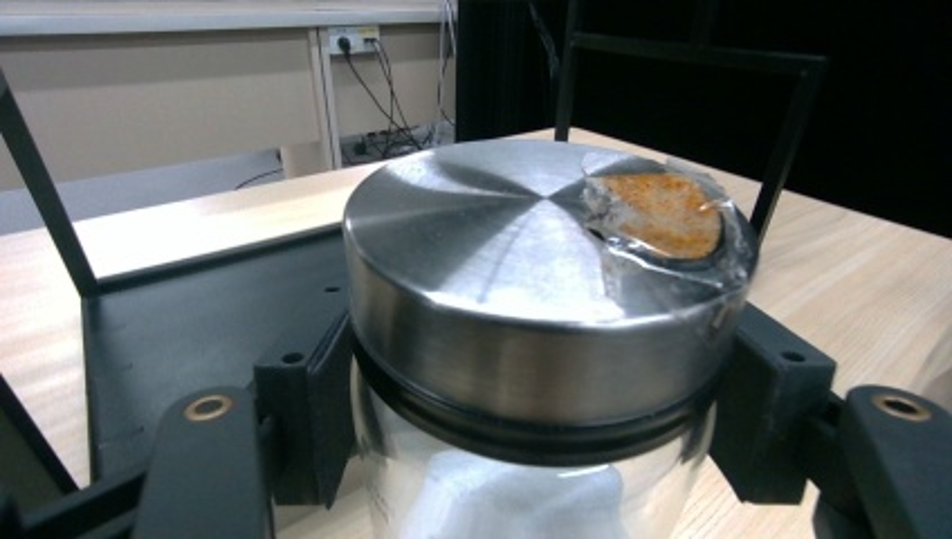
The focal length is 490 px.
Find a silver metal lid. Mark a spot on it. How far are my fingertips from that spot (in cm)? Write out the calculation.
Where the fingertips would meet: pixel (516, 302), depth ≈ 11.4 cm
Silver metal lid: pixel (537, 326), depth ≈ 5.4 cm
Ahead = object depth - fingertip depth = 5.4 - 11.4 = -6.0 cm
Right of the fingertips ≈ -0.3 cm
Down from the fingertips ≈ -0.1 cm
Straight-line distance = √(ahead² + right² + down²) = √((-6.0)² + (-0.3)² + (-0.1)²) = 6.0 cm
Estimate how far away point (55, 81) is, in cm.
125.3
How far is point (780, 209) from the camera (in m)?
0.467
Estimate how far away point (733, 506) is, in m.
0.200
